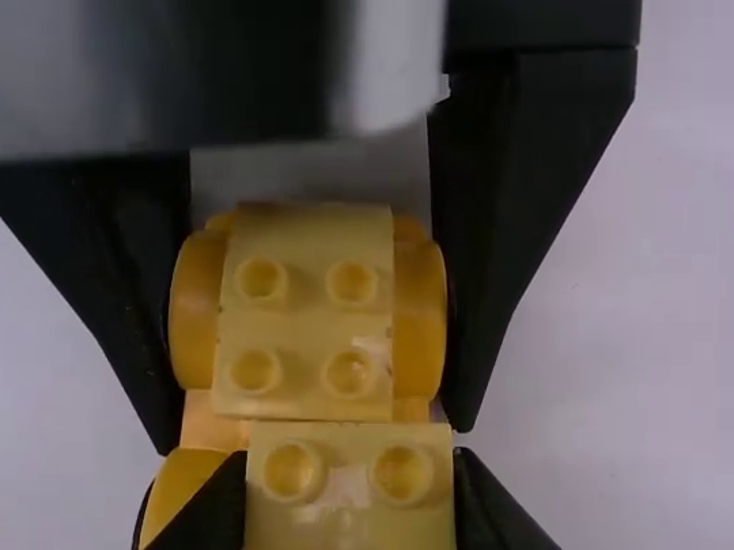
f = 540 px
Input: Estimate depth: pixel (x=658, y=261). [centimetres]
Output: 14.4 cm
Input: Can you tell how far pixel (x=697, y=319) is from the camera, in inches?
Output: 5.5 in
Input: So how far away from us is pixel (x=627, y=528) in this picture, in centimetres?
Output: 12.3 cm
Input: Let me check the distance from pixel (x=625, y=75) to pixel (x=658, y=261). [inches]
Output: 3.2 in
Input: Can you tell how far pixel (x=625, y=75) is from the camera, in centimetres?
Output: 7.8 cm
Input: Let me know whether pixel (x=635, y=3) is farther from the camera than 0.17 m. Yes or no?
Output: No
